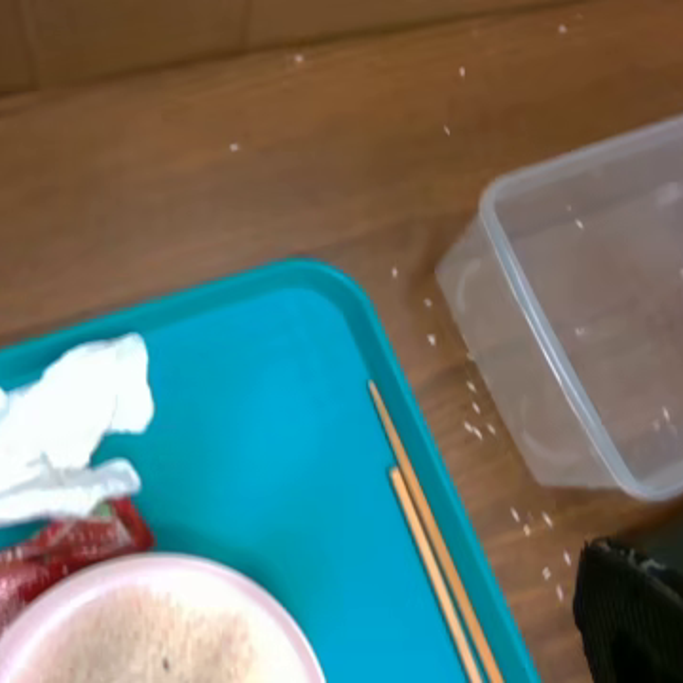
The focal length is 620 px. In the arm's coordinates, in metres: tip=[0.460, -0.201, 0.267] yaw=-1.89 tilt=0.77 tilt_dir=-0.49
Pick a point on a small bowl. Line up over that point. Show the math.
Small bowl: at (171, 572)
Spot straight below the gripper: (199, 538)
Offset right in the image ≈ -0.014 m
Offset up in the image ≈ -0.017 m
Image right, in the arm's axes = (cos(yaw), sin(yaw)) = (cos(-1.89), sin(-1.89)) = (-0.314, -0.949)
Image up, in the arm's axes = (-sin(yaw), cos(yaw)) = (0.949, -0.314)
Move = offset right × image right + offset up × image up = -0.014 × (-0.314, -0.949) + (-0.017) × (0.949, -0.314) = (-0.012, 0.019) m
New position = tip + move = (0.460, -0.201) + (-0.012, 0.019) = (0.448, -0.182) m
Length of the move = √((-0.012)² + 0.019²) = 0.022 m
Lined up before moving (within 0.02 m)? 0.022 ≥ 0.02, so no
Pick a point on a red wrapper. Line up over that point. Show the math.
Red wrapper: at (74, 543)
Spot straight below the gripper: (199, 538)
Offset right in the image ≈ -0.065 m
Offset up in the image ≈ -0.004 m
Image right, in the arm's axes = (cos(yaw), sin(yaw)) = (cos(-1.89), sin(-1.89)) = (-0.314, -0.949)
Image up, in the arm's axes = (-sin(yaw), cos(yaw)) = (0.949, -0.314)
Move = offset right × image right + offset up × image up = -0.065 × (-0.314, -0.949) + (-0.004) × (0.949, -0.314) = (0.017, 0.063) m
New position = tip + move = (0.460, -0.201) + (0.017, 0.063) = (0.477, -0.138) m
Length of the move = √(0.017² + 0.063²) = 0.065 m
Lined up before moving (within 0.02 m)? 0.065 ≥ 0.02, so no
